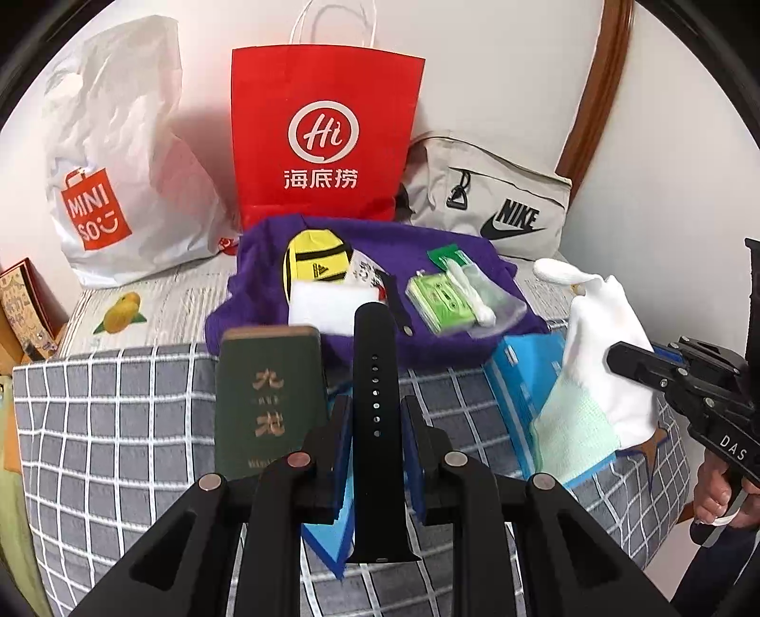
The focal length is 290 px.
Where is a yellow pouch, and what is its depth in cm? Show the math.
Pixel: (315, 264)
Opposite edges: (282, 270), (349, 247)
Size in pixels = √((349 - 282)² + (270 - 247)²) = 71 px
True size ≈ 8.3 cm
Depth = focal length × true size / size in pixels = 290 × 8.3 / 71 = 33.9 cm
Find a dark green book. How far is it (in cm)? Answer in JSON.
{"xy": [268, 394], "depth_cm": 18.0}
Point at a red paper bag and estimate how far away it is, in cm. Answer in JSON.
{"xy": [328, 142], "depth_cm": 30.0}
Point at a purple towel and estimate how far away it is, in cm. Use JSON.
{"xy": [427, 247], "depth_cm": 40.8}
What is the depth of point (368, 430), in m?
0.115
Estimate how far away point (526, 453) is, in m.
0.225
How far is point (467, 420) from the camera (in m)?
0.259
